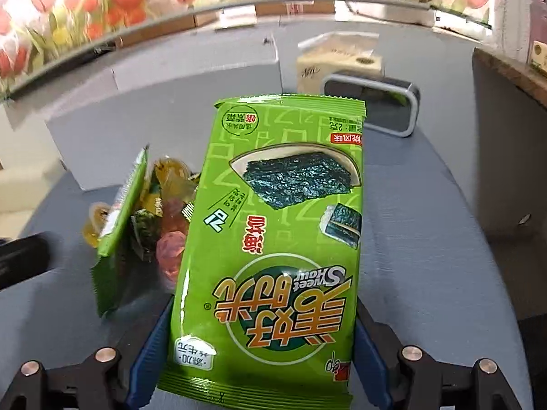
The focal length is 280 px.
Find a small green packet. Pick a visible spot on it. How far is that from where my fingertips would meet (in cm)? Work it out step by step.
Where the fingertips would meet: at (259, 302), depth ~ 12.9 cm
Small green packet: at (262, 320), depth ~ 9.5 cm
Forward = object depth - fingertip depth = 9.5 - 12.9 = -3.4 cm
Right of the fingertips ~ 0.1 cm
Down from the fingertips ~ -0.3 cm
Straight-line distance = sqrt(forward**2 + right**2 + down**2) = sqrt((-3.4)**2 + 0.1**2 + (-0.3)**2) = 3.4 cm
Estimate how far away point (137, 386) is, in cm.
6.3
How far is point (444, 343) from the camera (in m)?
0.153
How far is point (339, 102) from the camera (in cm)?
12.8
